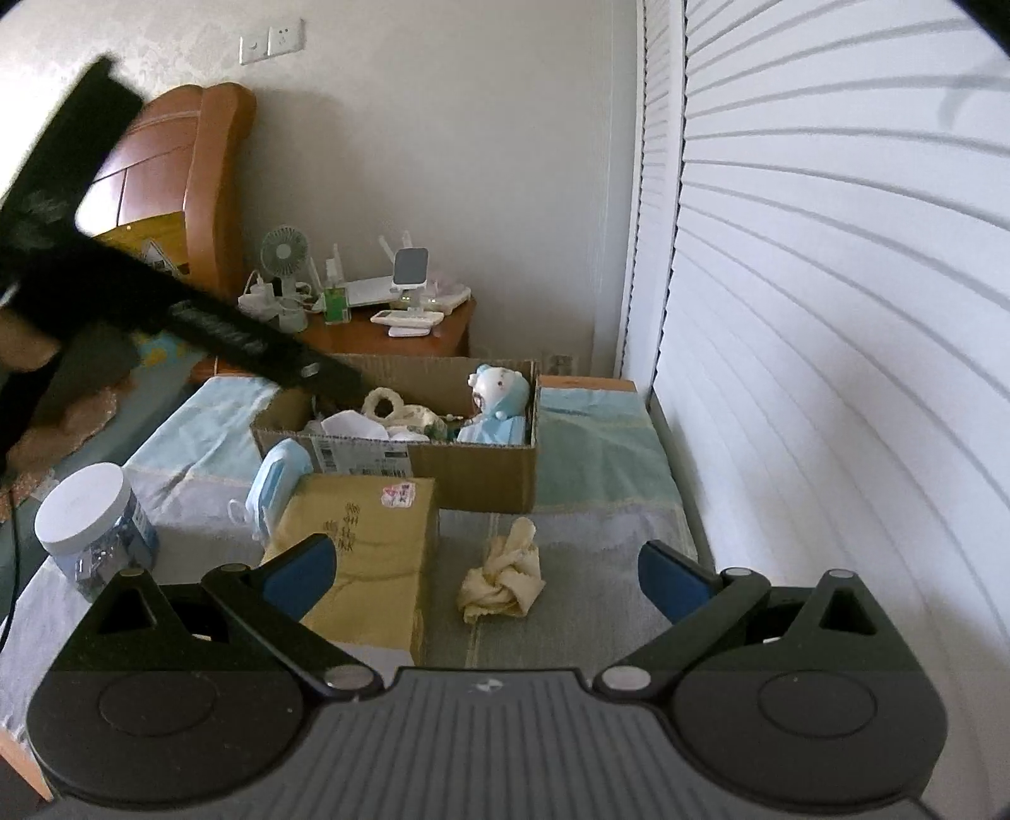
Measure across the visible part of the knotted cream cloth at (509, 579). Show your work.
Real span ≈ 3.9 cm
Opposite edges: (484, 562), (535, 598)
Span in pixels = √((535 − 484)² + (598 − 562)²) = 62 px
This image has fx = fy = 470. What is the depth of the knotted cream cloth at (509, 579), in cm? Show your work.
Depth = focal length × real span ÷ span in pixels = 470 × 3.9 ÷ 62 = 29.6 cm
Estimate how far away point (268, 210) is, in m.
0.95
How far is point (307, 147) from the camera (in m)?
0.87
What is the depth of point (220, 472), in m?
0.40
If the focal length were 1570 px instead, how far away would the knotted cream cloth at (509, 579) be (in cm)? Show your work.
Depth = focal length × real span ÷ span in pixels = 1570 × 3.9 ÷ 62 = 98.8 cm
